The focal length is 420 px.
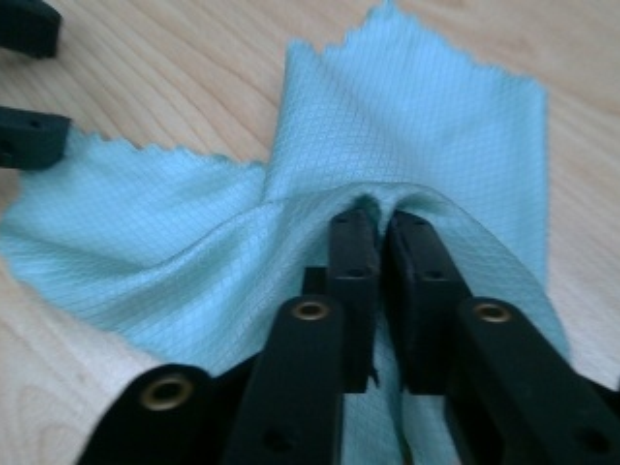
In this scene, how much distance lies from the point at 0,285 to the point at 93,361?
4.6 centimetres

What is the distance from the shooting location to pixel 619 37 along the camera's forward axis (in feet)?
0.556

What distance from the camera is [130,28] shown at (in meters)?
0.197

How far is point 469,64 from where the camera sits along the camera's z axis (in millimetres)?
171

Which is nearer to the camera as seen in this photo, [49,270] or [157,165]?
[49,270]

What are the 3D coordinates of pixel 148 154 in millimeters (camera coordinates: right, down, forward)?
(-61, -30, 164)

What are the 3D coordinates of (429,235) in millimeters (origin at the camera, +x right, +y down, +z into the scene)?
(26, 1, 91)

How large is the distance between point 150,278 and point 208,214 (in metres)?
0.037

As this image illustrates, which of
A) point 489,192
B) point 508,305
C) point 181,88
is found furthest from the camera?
point 181,88

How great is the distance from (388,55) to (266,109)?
2.23 inches

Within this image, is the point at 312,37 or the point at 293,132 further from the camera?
the point at 312,37

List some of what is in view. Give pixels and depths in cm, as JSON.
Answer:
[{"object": "cloth", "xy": [417, 117], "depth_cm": 16.4}]

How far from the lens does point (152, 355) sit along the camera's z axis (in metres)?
0.125

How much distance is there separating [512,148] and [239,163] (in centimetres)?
10.4

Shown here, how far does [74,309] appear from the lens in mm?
127

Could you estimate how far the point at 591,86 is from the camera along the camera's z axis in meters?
0.161

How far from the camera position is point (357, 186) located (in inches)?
4.44

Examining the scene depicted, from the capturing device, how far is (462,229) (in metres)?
0.110
